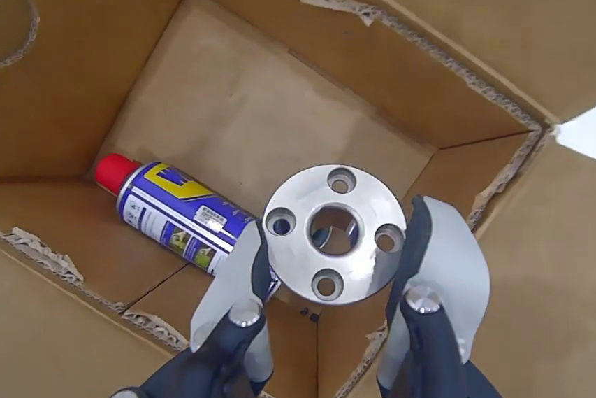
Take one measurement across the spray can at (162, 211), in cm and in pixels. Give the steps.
True span ≈ 6.3 cm
Opposite edges: (147, 236), (186, 174)
Span in pixels = √((186 - 147)² + (236 - 174)²) = 73 px
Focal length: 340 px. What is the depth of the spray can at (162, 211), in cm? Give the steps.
Distance from the camera = focal length × true span / span in pixels = 340 × 6.3 / 73 = 29.3 cm
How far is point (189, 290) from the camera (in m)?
0.275
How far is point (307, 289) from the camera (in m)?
0.122
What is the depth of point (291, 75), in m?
0.322
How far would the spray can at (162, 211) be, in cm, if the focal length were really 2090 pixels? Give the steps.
Distance from the camera = focal length × true span / span in pixels = 2090 × 6.3 / 73 = 180.4 cm
